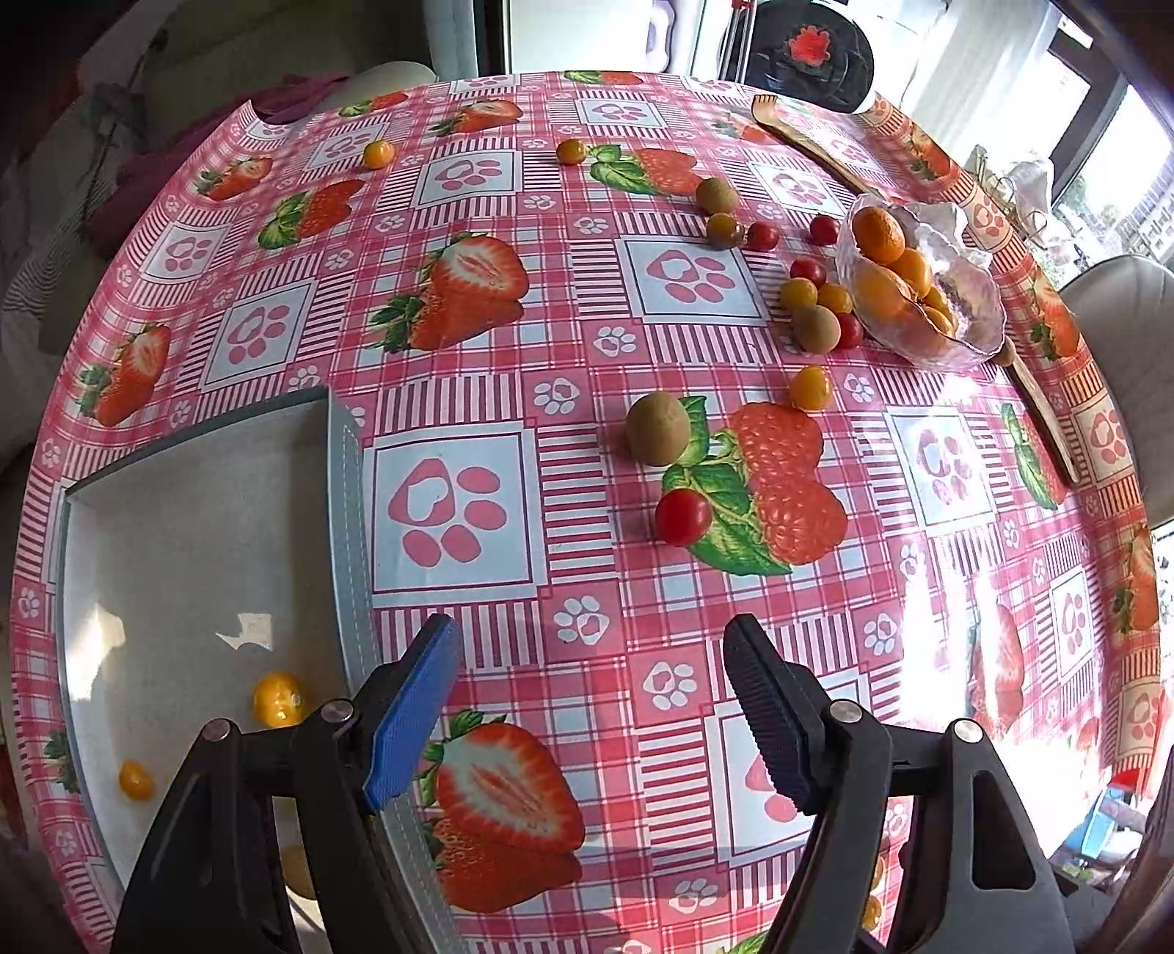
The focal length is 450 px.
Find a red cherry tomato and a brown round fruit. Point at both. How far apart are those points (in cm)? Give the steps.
Red cherry tomato: pixel (682, 511), depth: about 15.9 cm
Brown round fruit: pixel (658, 422), depth: about 16.2 cm
Offset in the image plane: about 3.3 cm
Depth offset = 16.2 - 15.9 = 0.3 cm
Straight-line distance = sqrt(offset in the image plane^2 + depth offset^2) = sqrt(3.3^2 + 0.3^2) = 3.3 cm
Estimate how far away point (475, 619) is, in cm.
15.8
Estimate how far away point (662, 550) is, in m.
0.17
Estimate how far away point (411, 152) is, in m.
0.26
